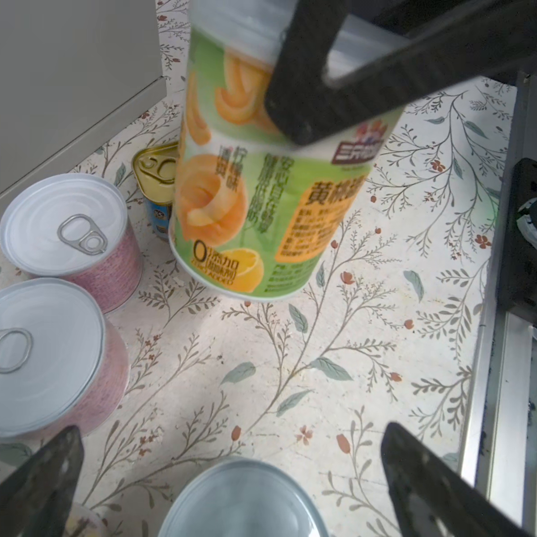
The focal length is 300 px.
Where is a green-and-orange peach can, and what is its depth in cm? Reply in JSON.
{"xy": [260, 195], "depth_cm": 9.6}
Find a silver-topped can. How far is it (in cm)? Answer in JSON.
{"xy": [242, 498], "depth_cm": 13.0}
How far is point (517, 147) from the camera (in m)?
0.356
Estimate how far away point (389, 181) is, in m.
0.313
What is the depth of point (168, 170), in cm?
23.4
